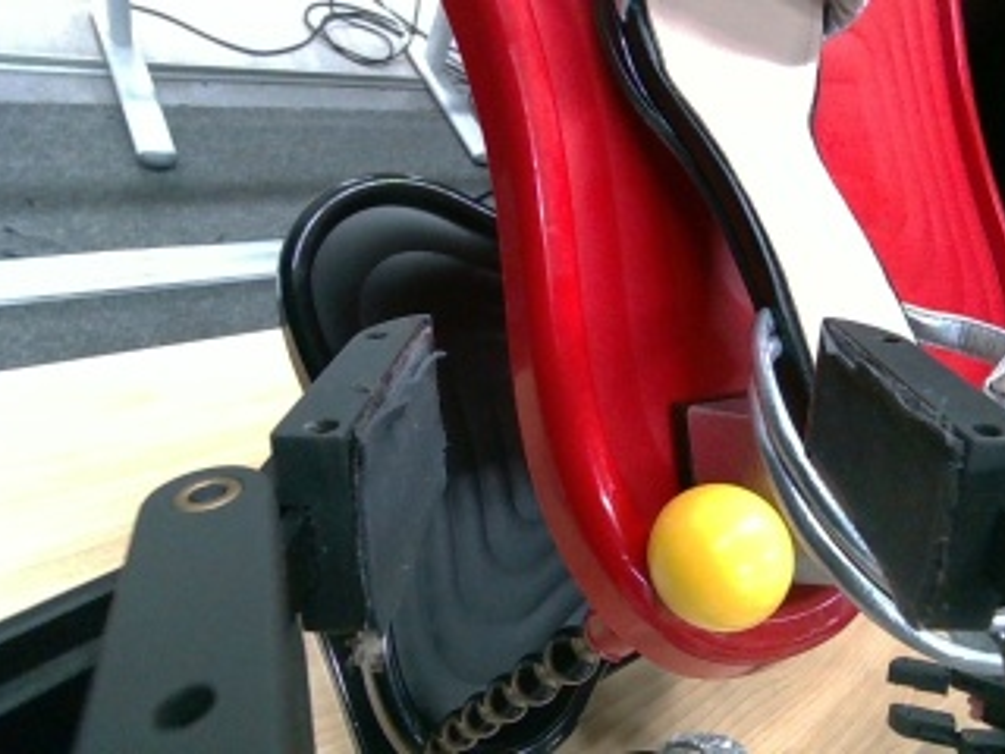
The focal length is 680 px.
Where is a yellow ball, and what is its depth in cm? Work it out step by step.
Position in the image: (720, 541)
Endpoints: (648, 557), (793, 557)
Span in the image = 793 - 648 = 145 px
True span ≈ 3.0 cm
Depth = focal length * true span / span in the image = 680 * 3.0 / 145 = 14.1 cm
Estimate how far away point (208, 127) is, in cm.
144.6
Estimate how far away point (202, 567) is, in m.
0.062
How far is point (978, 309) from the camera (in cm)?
30.1
